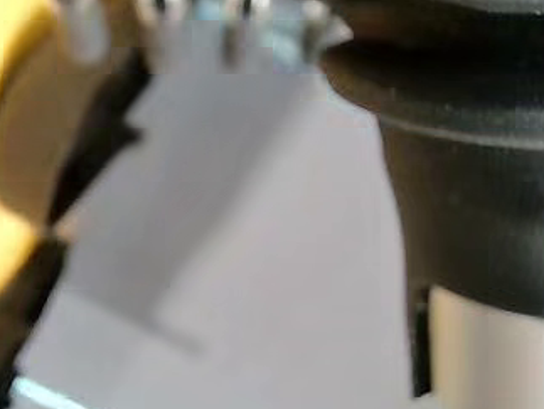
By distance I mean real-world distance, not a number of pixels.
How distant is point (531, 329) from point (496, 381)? Straight line: 0.01m.
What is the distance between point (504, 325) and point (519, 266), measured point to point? Estimated: 0.01m.
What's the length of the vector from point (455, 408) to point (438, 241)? Roughly 0.03m in a straight line.
